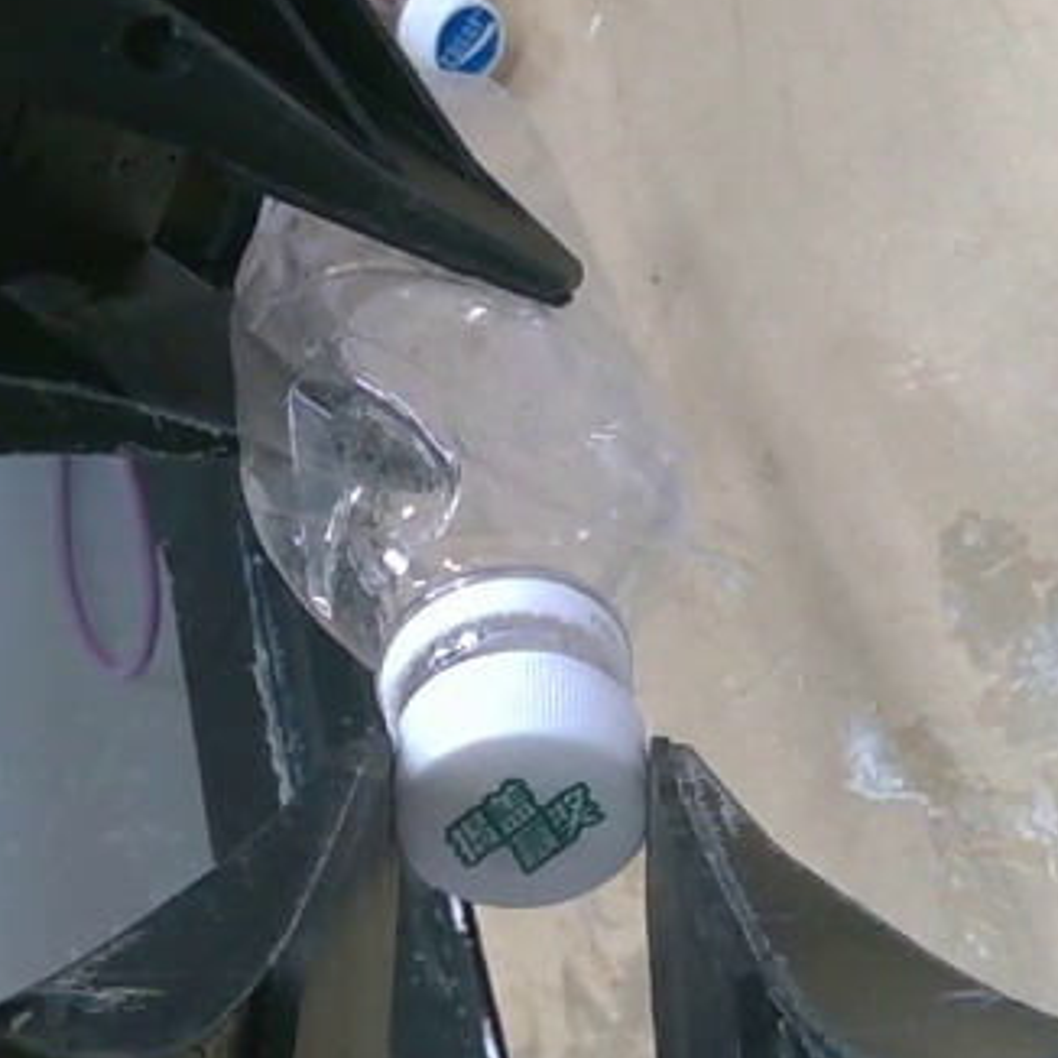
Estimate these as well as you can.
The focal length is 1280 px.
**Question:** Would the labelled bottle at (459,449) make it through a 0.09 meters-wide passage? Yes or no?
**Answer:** yes

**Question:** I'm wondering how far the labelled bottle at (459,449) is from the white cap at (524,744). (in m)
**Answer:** 0.056 meters

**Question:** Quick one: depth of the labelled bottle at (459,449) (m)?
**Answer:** 0.177 meters

